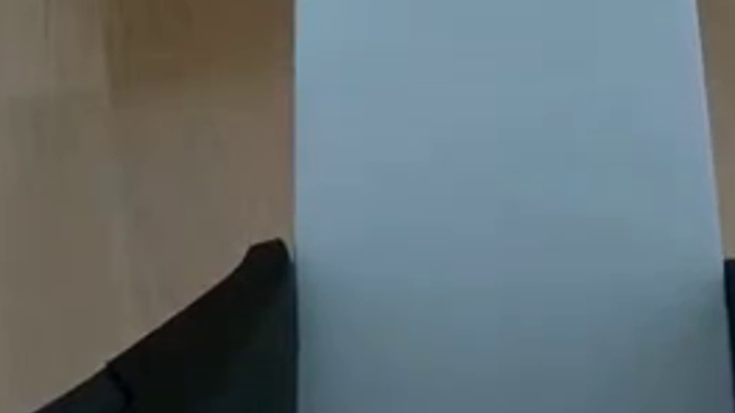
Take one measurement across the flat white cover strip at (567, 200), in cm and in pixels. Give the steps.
Actual size ≈ 5.1 cm
Endpoints: (294, 200), (716, 200)
Apparent size = 716 − 294 = 422 px
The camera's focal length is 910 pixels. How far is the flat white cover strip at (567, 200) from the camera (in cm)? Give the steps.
Depth = focal length × actual size ÷ apparent size = 910 × 5.1 ÷ 422 = 11.0 cm
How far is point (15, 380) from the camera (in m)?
0.148
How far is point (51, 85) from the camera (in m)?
0.166
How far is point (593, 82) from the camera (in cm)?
11.4
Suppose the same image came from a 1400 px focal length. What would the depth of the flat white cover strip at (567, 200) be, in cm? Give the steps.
Depth = focal length × actual size ÷ apparent size = 1400 × 5.1 ÷ 422 = 16.9 cm
